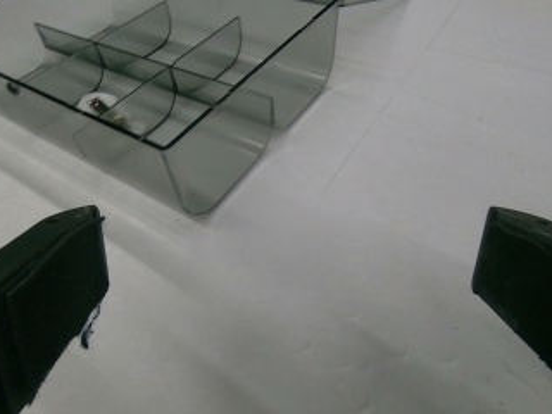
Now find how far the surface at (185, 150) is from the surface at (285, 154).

6.3 cm

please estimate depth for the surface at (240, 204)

15.7 cm

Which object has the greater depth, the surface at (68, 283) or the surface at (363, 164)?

The surface at (363, 164)

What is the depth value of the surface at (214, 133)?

13.3 cm

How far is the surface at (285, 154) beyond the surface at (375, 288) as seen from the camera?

4.5 cm

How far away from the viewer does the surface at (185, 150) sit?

12.2 cm

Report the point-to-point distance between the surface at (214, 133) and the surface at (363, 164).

7.0 cm

